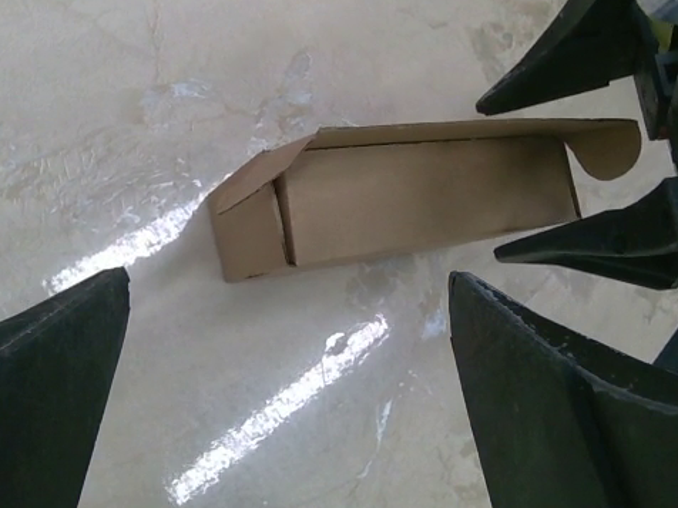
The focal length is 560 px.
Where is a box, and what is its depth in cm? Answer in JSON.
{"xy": [343, 194], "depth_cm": 24.4}
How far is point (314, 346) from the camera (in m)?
0.319
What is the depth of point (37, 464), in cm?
9.8
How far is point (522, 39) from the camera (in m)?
0.465
